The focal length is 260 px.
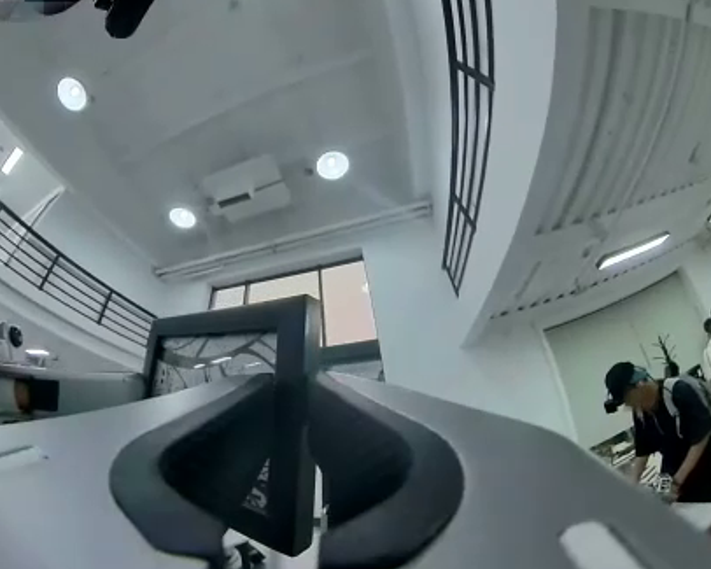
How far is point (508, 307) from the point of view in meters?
3.67

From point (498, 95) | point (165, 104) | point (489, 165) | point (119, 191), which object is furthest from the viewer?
point (119, 191)

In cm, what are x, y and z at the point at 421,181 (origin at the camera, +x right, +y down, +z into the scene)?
(117.2, -171.0, 432.5)

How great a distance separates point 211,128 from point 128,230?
114.86 inches

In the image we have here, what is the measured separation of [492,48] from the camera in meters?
1.30

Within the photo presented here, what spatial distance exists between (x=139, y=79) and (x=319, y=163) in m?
3.33

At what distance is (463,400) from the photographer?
3557 mm

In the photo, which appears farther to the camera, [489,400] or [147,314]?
[147,314]

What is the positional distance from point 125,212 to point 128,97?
2505 millimetres

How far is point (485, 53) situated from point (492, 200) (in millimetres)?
1075

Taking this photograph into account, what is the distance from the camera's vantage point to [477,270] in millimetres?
2652

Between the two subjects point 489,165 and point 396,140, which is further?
point 396,140

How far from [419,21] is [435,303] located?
3808mm

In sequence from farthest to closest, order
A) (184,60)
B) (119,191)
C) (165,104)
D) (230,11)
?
(119,191), (165,104), (184,60), (230,11)

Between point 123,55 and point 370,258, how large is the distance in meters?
5.42

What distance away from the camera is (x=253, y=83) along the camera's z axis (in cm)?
317.9

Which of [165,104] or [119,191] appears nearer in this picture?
[165,104]

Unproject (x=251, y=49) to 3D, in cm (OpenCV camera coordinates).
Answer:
(-136.8, -346.7, 273.0)

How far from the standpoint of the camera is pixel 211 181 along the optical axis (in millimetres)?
3852

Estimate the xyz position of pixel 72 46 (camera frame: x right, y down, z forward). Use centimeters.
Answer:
(-393.3, -340.4, 138.0)

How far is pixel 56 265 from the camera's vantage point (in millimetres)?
2488

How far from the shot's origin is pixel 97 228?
11.284 ft

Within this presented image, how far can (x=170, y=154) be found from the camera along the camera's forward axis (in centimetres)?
373.9
